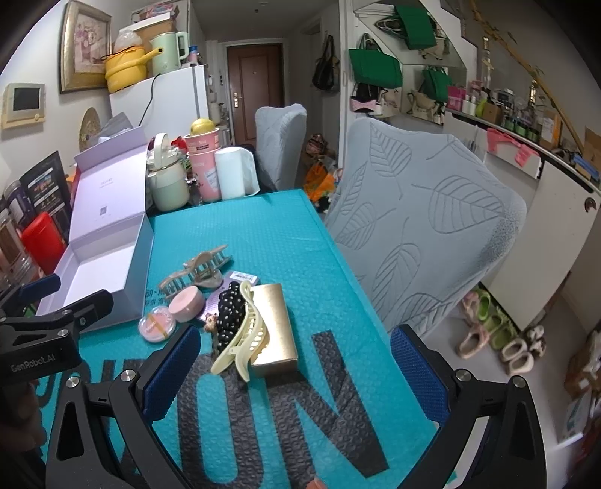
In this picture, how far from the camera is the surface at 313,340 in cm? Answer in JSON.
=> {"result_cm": 25.0}
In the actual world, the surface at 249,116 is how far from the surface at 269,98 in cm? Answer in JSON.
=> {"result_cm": 46.4}
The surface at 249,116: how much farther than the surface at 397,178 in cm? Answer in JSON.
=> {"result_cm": 293.4}
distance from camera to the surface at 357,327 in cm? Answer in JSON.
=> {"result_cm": 25.6}
